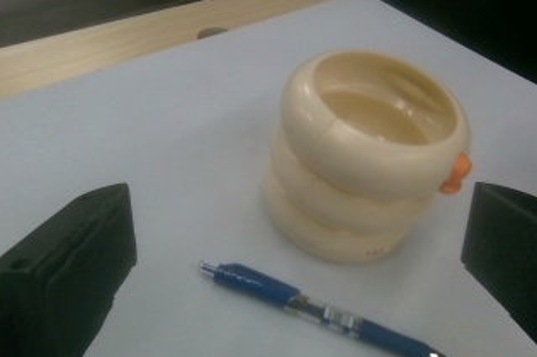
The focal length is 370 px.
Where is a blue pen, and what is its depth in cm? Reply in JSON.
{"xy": [235, 276], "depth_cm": 20.9}
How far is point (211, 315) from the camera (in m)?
0.202
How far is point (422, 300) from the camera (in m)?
0.229
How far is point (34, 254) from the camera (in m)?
0.061
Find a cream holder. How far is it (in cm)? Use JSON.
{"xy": [371, 147], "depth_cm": 16.6}
